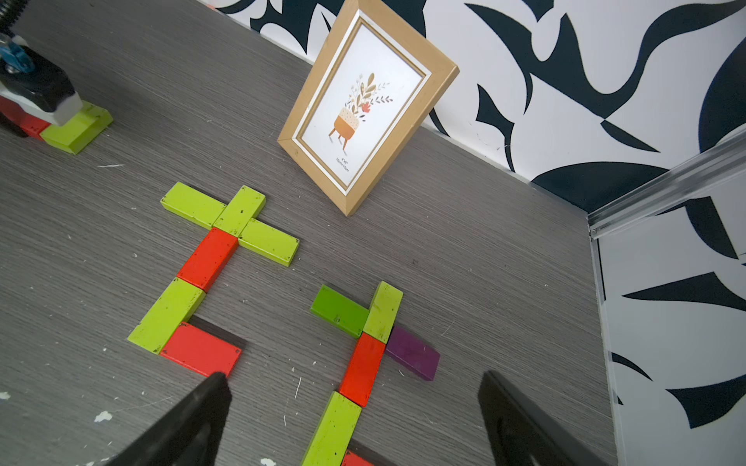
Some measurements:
Along its longest axis, how long is the purple block located at [408, 350]? Reply in plain English. It measures roughly 6 cm.
Width of the purple block located at [408, 350] greater than 2 cm? Yes
gripper aperture needed for the red block located at [200, 270]? Reply in plain English. I'd say 3 cm.
Compute the depth of the purple block located at [408, 350] in camera coordinates. Reply in plain English. It's roughly 28 cm from the lens.
